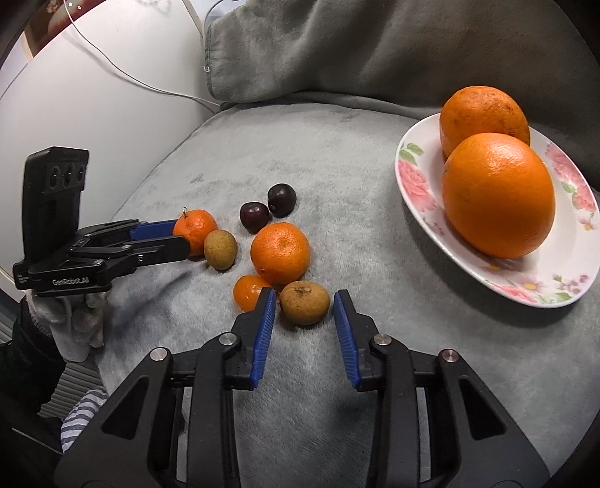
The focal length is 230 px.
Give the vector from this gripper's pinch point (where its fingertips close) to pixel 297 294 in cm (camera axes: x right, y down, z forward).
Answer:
(-0.3, -0.7, -1.1)

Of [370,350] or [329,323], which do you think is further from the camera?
[329,323]

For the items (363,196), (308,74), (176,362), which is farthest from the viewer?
(308,74)

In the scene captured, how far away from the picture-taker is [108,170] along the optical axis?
0.29 metres

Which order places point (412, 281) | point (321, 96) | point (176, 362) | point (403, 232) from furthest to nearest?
point (321, 96) > point (403, 232) > point (412, 281) > point (176, 362)

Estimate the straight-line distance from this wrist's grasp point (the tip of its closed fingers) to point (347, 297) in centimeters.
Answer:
2.9

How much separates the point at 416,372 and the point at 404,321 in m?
0.05

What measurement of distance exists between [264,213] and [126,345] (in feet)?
0.59

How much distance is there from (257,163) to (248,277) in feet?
0.48

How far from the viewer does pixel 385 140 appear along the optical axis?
7.84 inches

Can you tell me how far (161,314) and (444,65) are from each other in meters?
0.35

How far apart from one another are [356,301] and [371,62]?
0.25 m

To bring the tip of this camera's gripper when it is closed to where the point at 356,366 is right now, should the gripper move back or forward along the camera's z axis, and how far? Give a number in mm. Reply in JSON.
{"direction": "back", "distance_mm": 61}

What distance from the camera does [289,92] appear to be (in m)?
0.30

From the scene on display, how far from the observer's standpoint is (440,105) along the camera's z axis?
19.3 centimetres

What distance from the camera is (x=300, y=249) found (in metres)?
0.13

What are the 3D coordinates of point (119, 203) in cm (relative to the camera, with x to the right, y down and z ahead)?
(-34.4, -6.4, 33.2)

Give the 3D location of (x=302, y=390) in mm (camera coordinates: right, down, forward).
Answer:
(0, 80, 102)

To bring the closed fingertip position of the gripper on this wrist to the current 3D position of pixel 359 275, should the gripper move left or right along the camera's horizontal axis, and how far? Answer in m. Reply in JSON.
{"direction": "right", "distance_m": 0.033}

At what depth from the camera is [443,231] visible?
10.6 centimetres

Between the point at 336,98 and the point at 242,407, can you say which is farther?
the point at 336,98

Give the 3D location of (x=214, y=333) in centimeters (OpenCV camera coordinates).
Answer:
(-5.8, 6.4, 13.7)

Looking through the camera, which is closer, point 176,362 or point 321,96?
point 176,362

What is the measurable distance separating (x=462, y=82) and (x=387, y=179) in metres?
0.14

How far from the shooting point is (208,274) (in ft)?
0.56

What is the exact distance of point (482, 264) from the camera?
0.09 metres

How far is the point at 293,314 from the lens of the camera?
0.12 m
